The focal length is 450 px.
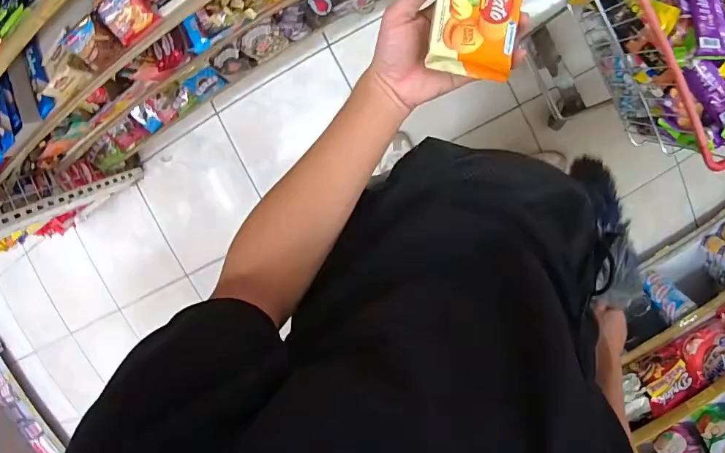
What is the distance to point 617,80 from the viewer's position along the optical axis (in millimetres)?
623

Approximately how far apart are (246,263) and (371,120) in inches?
6.14

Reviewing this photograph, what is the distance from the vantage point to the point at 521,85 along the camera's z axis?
1.113 metres

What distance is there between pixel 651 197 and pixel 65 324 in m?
2.360

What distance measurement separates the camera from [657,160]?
1.133 m

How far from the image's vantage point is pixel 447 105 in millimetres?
1137

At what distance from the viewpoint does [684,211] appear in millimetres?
1146

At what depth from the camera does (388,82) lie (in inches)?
14.35

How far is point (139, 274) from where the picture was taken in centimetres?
143.8

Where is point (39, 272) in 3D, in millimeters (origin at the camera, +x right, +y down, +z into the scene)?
(-1393, 259, 1585)

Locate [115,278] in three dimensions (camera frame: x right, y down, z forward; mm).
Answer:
(-883, 215, 1439)

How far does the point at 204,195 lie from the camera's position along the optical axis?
1334 mm

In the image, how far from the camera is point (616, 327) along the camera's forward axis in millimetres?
564

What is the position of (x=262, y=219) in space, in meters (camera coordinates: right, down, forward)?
(-0.081, -0.004, 0.360)
